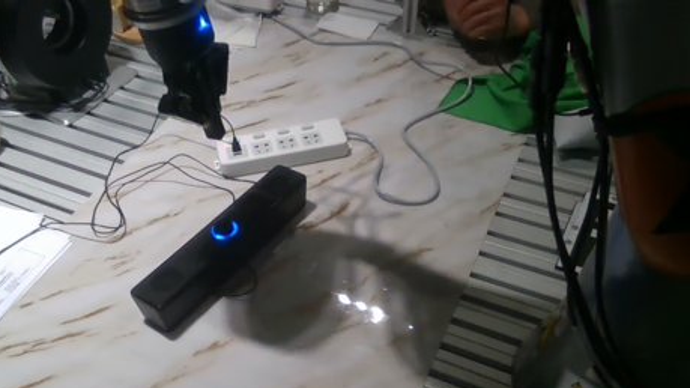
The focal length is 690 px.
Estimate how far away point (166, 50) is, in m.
0.720
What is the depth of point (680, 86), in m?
0.472
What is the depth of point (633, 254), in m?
0.543
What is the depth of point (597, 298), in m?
0.684
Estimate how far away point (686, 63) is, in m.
0.466
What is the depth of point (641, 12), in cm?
46.8
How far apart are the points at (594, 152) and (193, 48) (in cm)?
41.3
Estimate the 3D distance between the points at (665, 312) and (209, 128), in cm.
52.8
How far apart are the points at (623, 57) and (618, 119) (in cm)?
4.4
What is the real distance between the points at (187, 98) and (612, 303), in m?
0.507
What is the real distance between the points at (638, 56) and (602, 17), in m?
0.038
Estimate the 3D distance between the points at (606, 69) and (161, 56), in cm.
44.1
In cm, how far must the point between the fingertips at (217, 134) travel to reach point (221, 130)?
0.8
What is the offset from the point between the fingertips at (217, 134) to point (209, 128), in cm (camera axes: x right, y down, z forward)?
-0.5, -0.1, -2.9
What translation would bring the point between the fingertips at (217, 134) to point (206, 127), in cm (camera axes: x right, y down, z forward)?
-0.9, -0.3, -3.0
